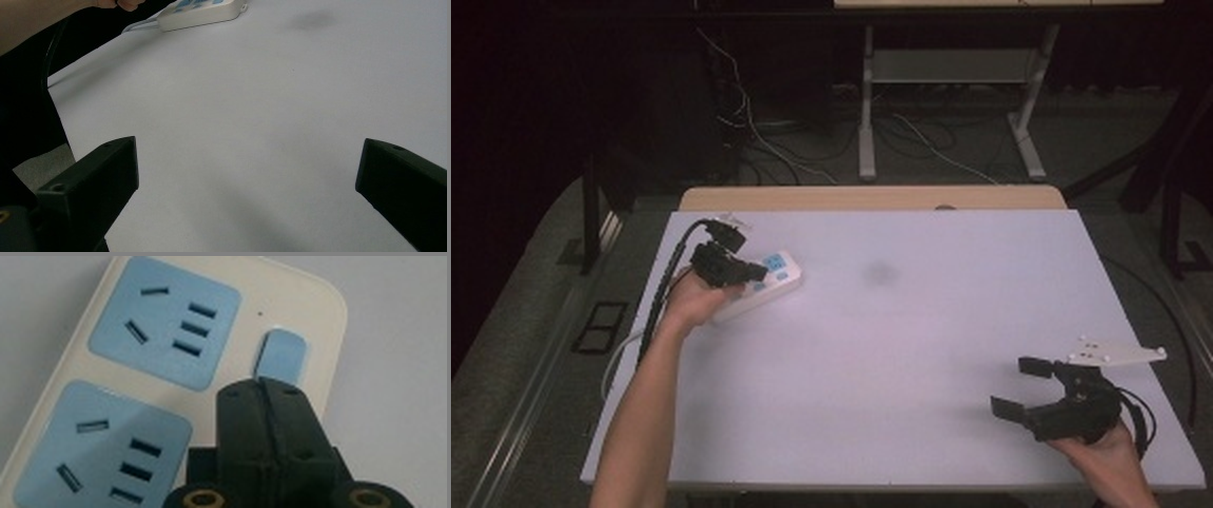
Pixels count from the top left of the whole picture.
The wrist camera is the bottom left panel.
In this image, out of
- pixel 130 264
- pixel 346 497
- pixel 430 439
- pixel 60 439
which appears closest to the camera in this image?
pixel 346 497

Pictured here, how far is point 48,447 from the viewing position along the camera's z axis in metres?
0.118

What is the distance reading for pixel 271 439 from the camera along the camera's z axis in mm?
84

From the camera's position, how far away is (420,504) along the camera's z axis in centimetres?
15.9

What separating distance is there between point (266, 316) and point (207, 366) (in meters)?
0.024

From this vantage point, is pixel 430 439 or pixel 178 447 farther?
pixel 430 439

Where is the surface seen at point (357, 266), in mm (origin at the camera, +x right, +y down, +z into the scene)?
(51, -44, 189)

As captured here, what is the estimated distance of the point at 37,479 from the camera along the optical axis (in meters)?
0.115

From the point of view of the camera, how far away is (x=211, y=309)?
0.140m

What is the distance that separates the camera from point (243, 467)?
78mm

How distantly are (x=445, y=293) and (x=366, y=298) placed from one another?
0.107 ft

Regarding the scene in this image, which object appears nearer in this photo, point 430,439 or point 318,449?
point 318,449

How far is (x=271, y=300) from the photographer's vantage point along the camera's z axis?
0.144 metres

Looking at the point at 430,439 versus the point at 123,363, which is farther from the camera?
the point at 430,439

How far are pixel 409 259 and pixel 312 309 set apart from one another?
2.83 inches

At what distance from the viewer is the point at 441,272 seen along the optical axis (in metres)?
0.193

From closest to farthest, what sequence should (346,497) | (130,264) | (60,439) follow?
(346,497), (60,439), (130,264)

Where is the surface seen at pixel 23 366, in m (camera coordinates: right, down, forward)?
(-0.064, -0.005, 0.157)

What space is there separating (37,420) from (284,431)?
67 mm

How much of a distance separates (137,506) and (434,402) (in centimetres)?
11.1

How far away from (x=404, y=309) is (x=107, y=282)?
0.362ft

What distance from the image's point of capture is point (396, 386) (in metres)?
0.173

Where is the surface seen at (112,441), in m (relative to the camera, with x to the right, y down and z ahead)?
(-0.028, 0.015, 0.122)
